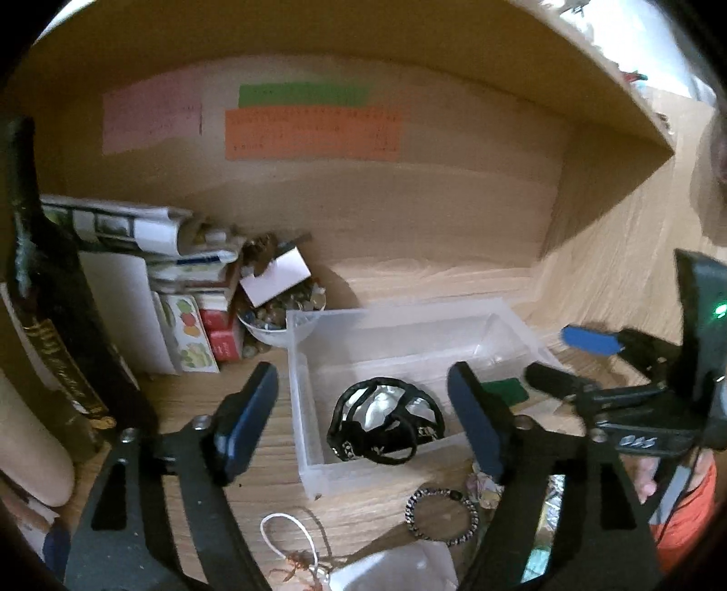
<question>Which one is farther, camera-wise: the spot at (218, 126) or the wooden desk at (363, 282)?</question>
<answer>The wooden desk at (363, 282)</answer>
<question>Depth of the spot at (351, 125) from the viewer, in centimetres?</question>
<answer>About 27.8 centimetres</answer>
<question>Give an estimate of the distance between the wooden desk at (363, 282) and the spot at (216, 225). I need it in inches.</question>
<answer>About 8.5 inches</answer>
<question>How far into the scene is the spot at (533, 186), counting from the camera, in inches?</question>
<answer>About 14.7 inches</answer>
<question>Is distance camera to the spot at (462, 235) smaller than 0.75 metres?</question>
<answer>Yes</answer>
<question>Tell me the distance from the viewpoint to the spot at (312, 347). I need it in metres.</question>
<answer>About 0.288 metres</answer>
